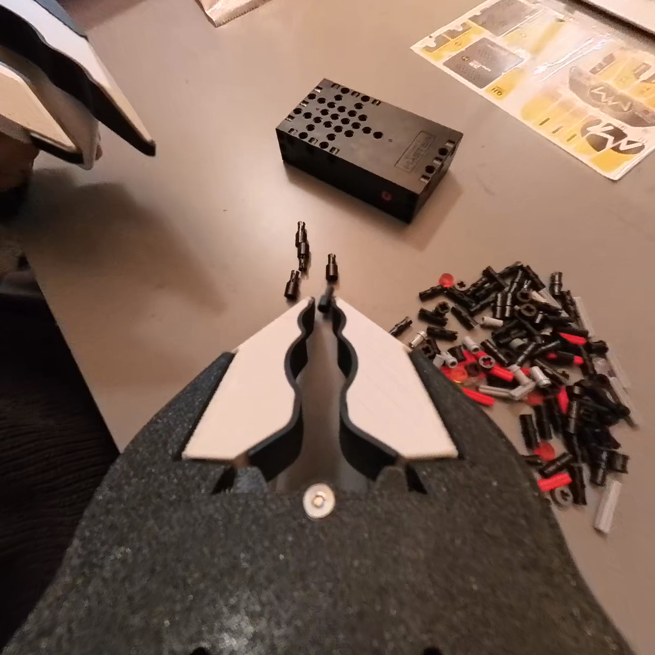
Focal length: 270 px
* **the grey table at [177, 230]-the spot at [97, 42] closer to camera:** the grey table at [177, 230]
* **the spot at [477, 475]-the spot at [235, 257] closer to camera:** the spot at [477, 475]
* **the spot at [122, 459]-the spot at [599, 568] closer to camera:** the spot at [122, 459]
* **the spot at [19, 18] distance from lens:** 115 millimeters
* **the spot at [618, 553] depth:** 120 millimeters
